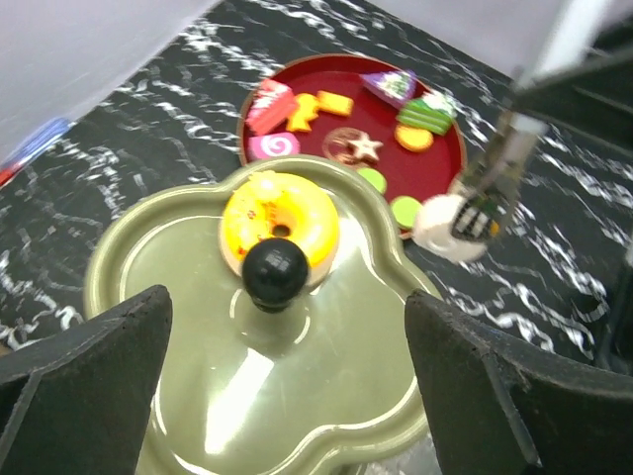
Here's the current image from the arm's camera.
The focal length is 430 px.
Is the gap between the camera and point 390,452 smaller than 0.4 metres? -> yes
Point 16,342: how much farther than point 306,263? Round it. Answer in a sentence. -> The depth of point 16,342 minus the depth of point 306,263 comes out to 0.25 metres.
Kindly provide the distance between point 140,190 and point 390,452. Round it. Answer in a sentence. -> The direct distance between point 140,190 and point 390,452 works out to 0.44 metres.
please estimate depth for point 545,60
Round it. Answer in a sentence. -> Point 545,60 sits 0.27 metres from the camera.
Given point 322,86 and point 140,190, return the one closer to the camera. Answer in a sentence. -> Of point 322,86 and point 140,190, the camera is closer to point 140,190.
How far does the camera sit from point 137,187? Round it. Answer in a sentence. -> The estimated depth of point 137,187 from the camera is 0.53 metres.
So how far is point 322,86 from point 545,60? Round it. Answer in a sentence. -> From point 322,86 to point 545,60 it is 0.40 metres.
